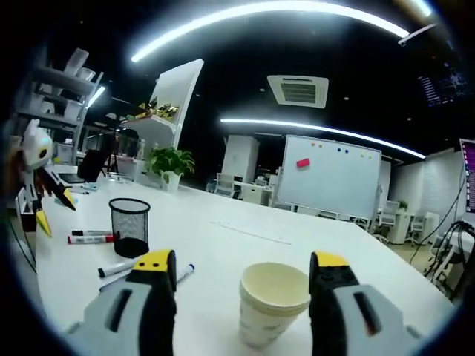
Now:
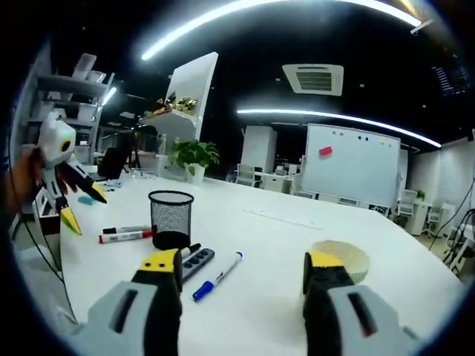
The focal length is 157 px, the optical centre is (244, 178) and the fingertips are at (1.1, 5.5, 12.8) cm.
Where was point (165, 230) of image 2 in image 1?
[123, 236]
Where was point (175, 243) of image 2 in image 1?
[134, 250]
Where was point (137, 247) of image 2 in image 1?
[101, 250]
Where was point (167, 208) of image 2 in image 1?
[125, 215]
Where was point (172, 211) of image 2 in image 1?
[130, 218]
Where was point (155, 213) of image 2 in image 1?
[115, 220]
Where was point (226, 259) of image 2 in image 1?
[181, 270]
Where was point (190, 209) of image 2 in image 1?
[147, 218]
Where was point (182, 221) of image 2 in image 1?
[140, 229]
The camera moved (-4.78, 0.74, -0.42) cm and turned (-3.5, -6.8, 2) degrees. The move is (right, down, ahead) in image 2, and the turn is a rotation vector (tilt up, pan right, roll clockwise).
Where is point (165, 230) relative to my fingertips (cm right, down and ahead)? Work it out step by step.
In image 1: (123, 236)
Lens distortion: too large to triangulate
Depth ≈ 23.5 cm
Right of the camera ≈ -13.6 cm
Down from the camera ≈ 8.9 cm
Offset = (right, down, depth) − fingertips = (-13.6, 8.9, 23.5) − (1.1, 5.5, 12.8) = (-14.7, 3.4, 10.7) cm
If I closed now, would that point be between the fingertips? no
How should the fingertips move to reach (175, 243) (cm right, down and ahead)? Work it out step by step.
In image 1: (134, 250)
Lens distortion: too large to triangulate
Depth ≈ 24.5 cm
Right of the camera ≈ -12.5 cm
Down from the camera ≈ 11.7 cm
Offset = (right, down, depth) − fingertips = (-12.5, 11.7, 24.5) − (1.1, 5.5, 12.8) = (-13.6, 6.2, 11.7) cm
If I closed now, would that point be between the fingertips? no
